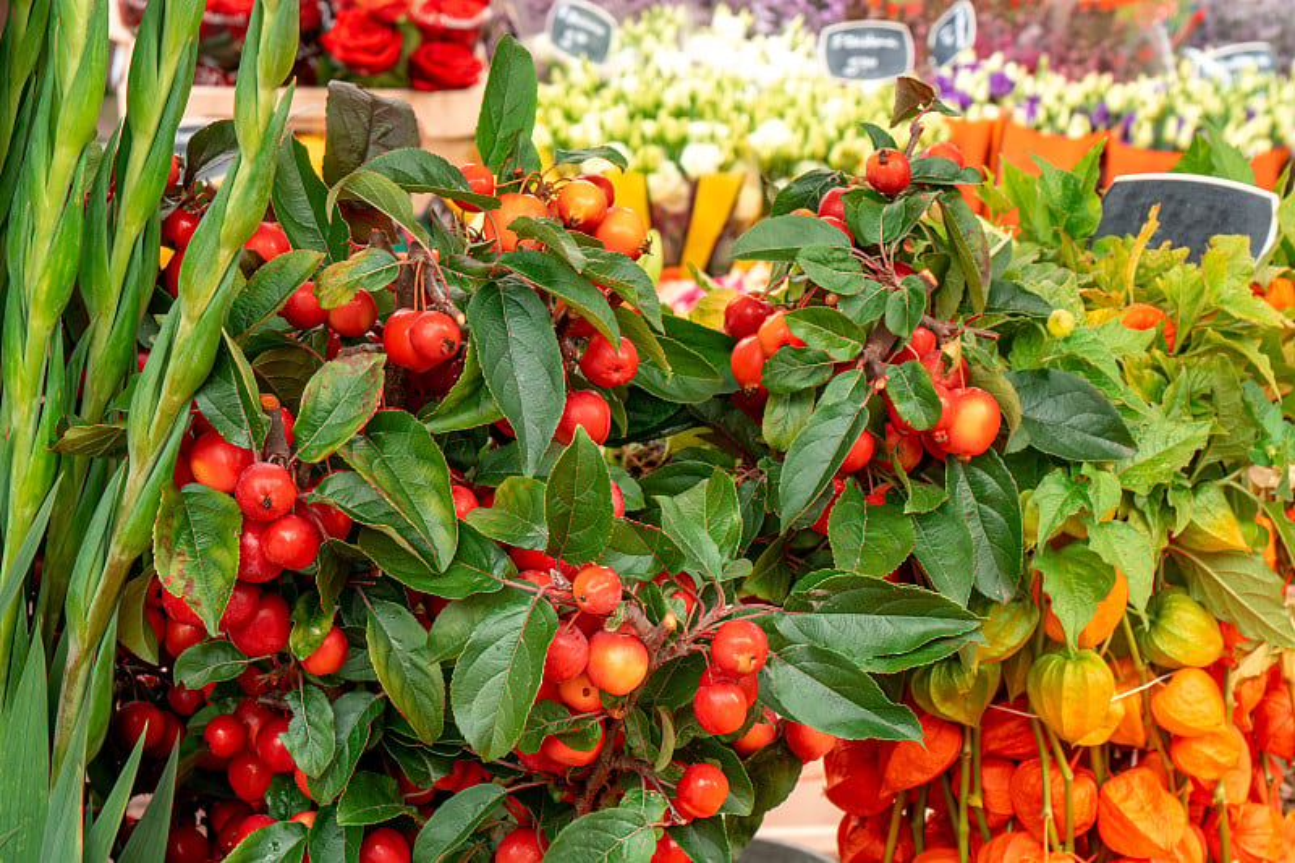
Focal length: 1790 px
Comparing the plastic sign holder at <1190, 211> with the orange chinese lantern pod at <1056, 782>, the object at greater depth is the plastic sign holder.
